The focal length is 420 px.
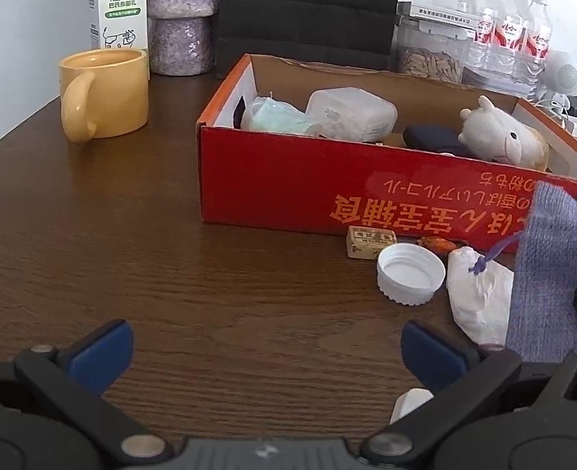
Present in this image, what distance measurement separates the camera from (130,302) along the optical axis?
219 millimetres

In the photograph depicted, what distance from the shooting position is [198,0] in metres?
0.529

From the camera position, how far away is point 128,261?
0.807 ft

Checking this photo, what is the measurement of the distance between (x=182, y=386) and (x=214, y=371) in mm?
17

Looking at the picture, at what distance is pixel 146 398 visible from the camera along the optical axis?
0.171 metres

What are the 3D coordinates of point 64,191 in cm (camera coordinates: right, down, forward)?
(-18.1, -3.4, 30.5)

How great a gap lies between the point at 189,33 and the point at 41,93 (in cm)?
37.6

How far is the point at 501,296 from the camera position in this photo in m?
0.235

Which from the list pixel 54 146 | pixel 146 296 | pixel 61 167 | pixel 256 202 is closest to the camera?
pixel 146 296

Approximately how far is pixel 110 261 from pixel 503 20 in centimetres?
70.6

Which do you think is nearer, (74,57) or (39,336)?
(39,336)

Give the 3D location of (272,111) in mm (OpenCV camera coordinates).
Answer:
(-12, -98, 325)

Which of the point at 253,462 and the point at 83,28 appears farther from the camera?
the point at 83,28

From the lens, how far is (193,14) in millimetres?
539

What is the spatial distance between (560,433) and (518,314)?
129 mm

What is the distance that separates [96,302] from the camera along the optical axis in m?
0.214

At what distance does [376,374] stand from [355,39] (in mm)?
508

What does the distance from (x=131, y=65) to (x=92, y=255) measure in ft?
0.718

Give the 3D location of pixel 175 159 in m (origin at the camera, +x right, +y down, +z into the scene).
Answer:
(-0.101, -0.067, 0.362)

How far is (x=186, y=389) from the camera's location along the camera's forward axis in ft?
0.587

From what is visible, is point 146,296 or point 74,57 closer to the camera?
point 146,296

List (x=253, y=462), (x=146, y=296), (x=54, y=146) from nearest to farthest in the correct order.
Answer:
(x=253, y=462) < (x=146, y=296) < (x=54, y=146)

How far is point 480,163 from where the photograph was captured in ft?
0.801
